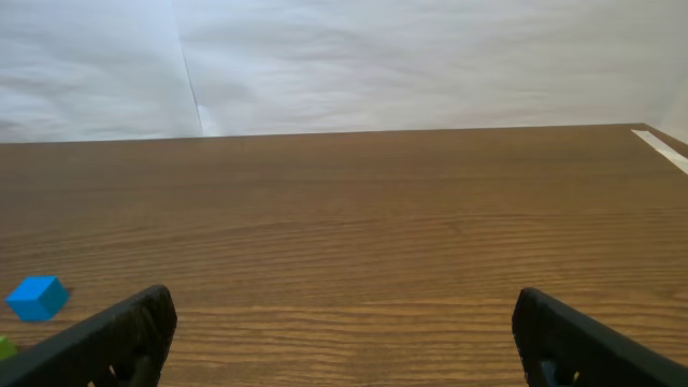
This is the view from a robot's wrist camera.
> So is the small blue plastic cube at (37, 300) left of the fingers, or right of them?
left
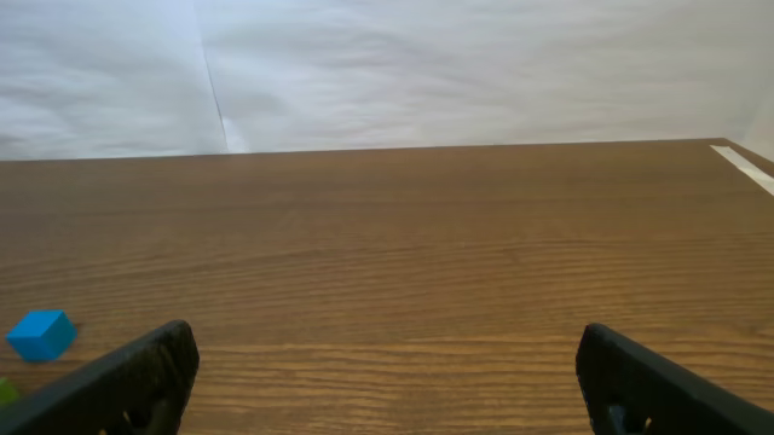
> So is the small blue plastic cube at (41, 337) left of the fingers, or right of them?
left
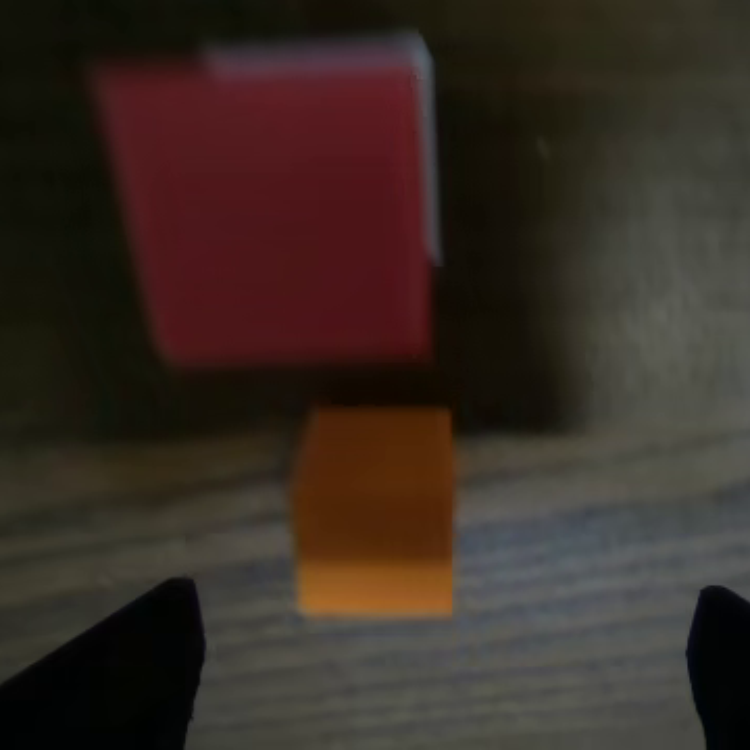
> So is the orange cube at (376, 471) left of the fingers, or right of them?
left
